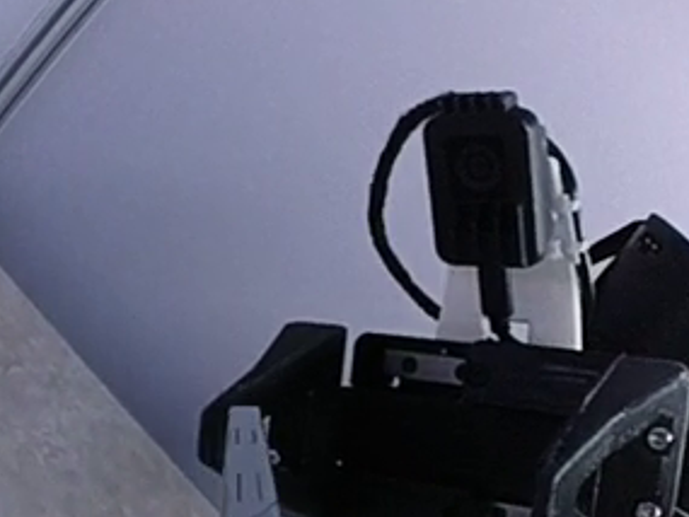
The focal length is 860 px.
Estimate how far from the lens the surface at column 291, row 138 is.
Close to 77.7 centimeters.

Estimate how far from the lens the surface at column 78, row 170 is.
Close to 81.6 centimeters.

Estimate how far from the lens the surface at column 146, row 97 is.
Close to 80.1 centimeters.

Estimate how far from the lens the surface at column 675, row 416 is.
Close to 21.8 centimeters.

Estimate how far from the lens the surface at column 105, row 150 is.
Close to 81.1 centimeters.

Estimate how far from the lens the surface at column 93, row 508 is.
Close to 57.2 centimeters.

